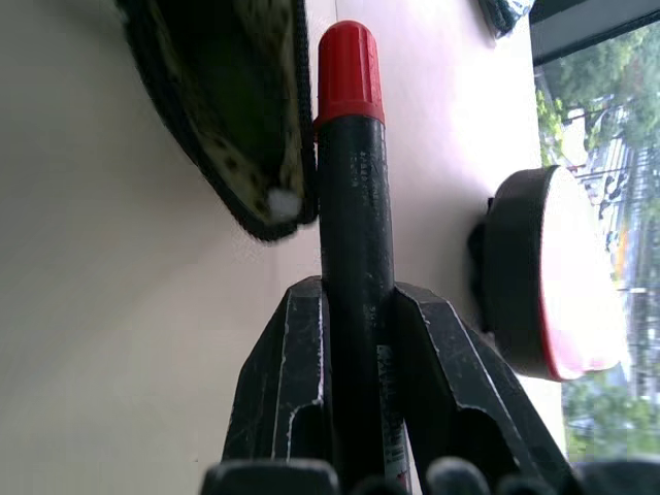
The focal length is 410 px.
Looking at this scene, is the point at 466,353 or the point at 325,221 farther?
the point at 325,221

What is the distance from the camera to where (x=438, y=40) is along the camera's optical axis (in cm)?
40.1

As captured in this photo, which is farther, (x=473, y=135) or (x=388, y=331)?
(x=473, y=135)

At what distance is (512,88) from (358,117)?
0.541 metres

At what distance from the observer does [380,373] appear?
0.081 meters

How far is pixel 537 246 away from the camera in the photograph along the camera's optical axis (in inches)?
12.69

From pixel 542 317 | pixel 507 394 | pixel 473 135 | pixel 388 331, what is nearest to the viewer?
pixel 507 394

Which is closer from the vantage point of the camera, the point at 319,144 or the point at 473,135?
the point at 319,144

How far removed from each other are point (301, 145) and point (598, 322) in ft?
1.501

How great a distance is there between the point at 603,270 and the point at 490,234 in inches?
8.54

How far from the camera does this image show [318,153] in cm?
11.3

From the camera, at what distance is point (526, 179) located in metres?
0.368

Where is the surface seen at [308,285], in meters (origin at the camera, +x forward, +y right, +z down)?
(0.090, -0.003, 0.008)

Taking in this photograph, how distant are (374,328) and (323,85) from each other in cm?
6.4

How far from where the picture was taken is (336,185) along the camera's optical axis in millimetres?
96

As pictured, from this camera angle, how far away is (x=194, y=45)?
123 mm

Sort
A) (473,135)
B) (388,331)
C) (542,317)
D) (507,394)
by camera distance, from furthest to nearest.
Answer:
1. (473,135)
2. (542,317)
3. (388,331)
4. (507,394)

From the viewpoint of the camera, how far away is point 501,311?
13.39 inches

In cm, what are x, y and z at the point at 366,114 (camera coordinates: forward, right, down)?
(10.0, 1.0, -3.3)

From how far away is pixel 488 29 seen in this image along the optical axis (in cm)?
50.5

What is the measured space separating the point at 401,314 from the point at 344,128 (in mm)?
46

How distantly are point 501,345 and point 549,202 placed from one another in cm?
13.3

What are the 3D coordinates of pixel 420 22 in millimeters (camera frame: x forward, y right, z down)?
(375, 89, -211)
